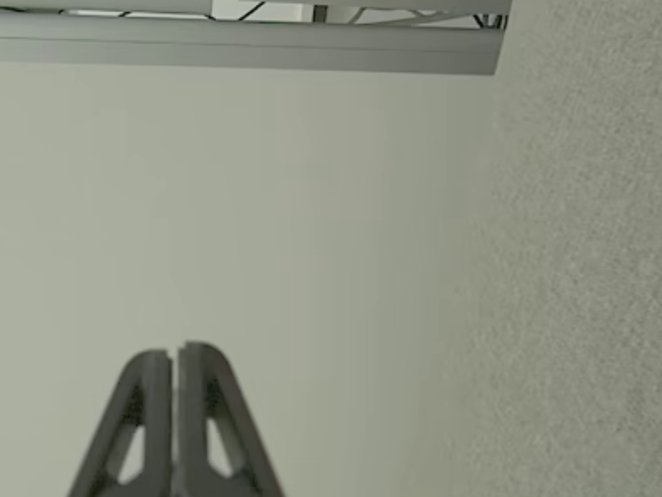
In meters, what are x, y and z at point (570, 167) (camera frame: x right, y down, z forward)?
(0.085, -0.030, 0.328)

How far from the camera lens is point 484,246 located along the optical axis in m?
0.418

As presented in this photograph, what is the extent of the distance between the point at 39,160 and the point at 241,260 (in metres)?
0.215

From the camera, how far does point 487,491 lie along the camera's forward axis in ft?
1.262

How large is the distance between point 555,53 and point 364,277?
489 millimetres

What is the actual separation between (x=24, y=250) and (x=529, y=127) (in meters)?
0.544

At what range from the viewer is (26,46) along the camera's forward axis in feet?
2.247

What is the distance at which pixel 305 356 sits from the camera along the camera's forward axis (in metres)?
0.865

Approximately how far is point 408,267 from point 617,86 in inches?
21.37

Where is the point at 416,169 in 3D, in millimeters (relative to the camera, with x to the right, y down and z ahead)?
(73, -73, 792)

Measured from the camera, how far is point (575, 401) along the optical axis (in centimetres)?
30.8

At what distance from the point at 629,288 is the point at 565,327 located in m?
0.046

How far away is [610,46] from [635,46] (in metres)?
0.017

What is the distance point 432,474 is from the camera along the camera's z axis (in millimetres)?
478

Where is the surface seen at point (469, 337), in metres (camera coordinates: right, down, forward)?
(0.065, 0.044, 0.428)

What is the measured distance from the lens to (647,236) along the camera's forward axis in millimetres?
272

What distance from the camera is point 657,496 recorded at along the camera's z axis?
9.98 inches

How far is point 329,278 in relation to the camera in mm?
829
